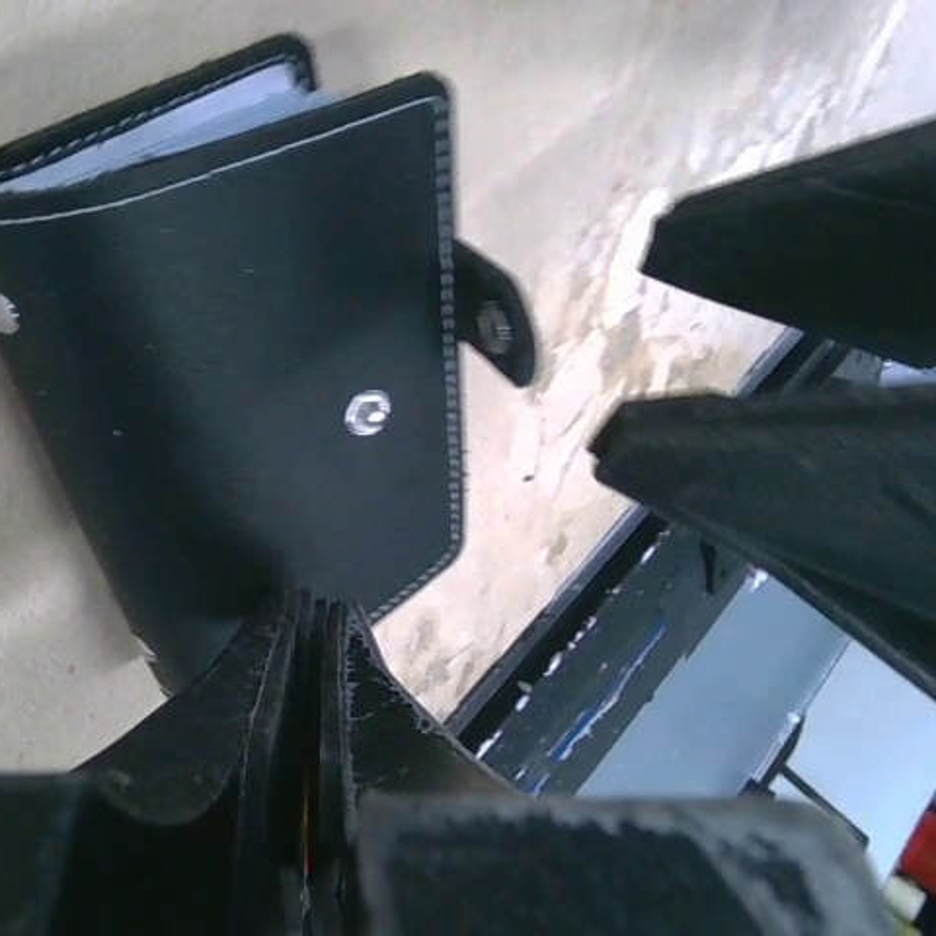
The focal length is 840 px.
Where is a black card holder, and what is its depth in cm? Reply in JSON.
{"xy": [234, 291], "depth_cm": 12.3}
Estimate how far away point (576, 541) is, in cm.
31.4
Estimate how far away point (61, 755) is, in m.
0.172
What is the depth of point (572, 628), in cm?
34.5
